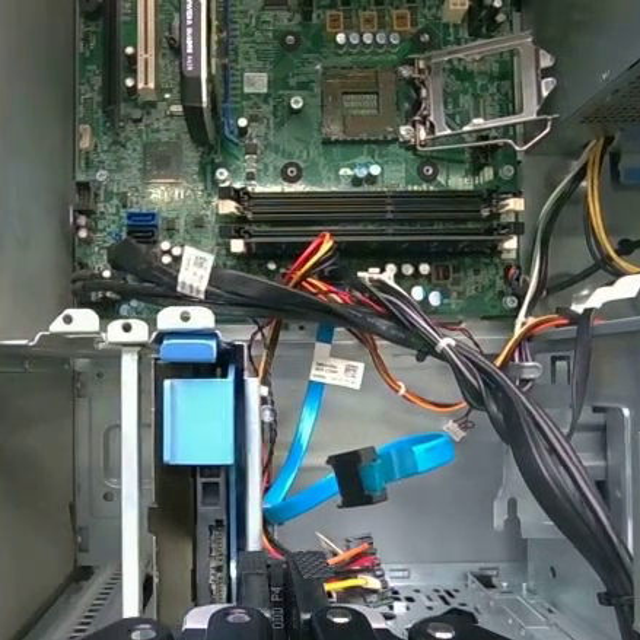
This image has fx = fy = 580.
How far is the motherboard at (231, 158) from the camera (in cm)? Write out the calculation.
True span ≈ 24.4 cm
Endpoints: (76, 158), (518, 158)
Apparent span = 518 − 76 = 442 px
Depth = focal length × true span / apparent span = 580 × 24.4 / 442 = 32.0 cm
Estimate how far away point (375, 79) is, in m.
0.319
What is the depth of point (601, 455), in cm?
31.7
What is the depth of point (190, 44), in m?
0.252
